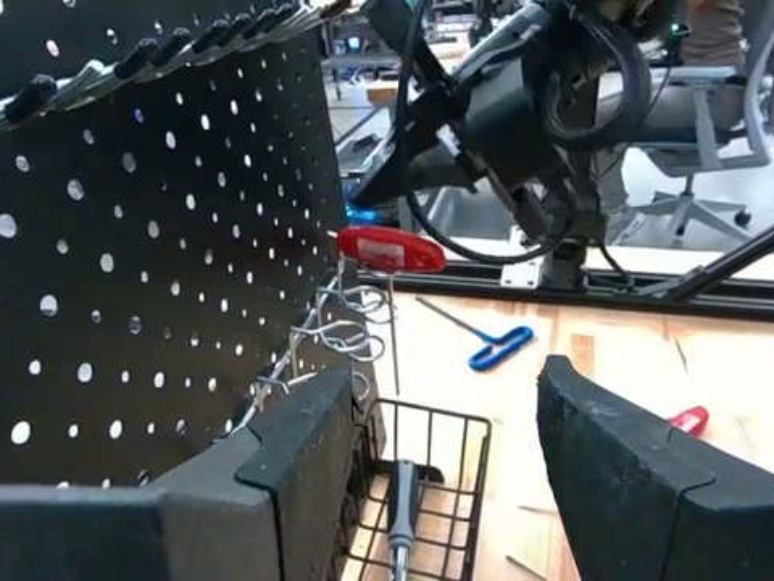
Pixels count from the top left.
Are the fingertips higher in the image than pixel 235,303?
No.
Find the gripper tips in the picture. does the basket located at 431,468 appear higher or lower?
In the picture, the basket located at 431,468 appears lower than the gripper tips.
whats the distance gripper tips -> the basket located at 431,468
The basket located at 431,468 is 397 mm away.
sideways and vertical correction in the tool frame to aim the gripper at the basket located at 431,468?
It's 16 mm to the right and 259 mm down.
